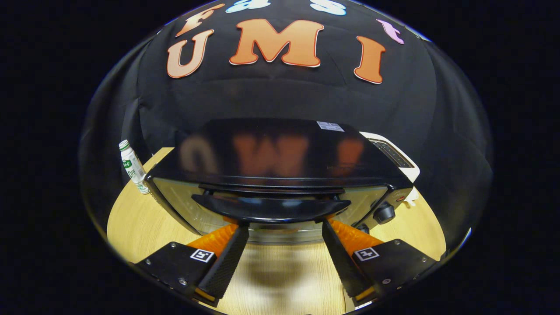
Tell me which of the spot at pixel (380, 178) and the spot at pixel (271, 84) is more distant from the lens.
spot at pixel (271, 84)
Find the toaster oven and give the pixel.
(280, 175)
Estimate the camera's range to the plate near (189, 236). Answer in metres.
Not in view.
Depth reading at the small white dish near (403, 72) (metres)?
Not visible.
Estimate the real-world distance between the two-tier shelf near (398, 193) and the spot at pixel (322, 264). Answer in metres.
Not in this picture.
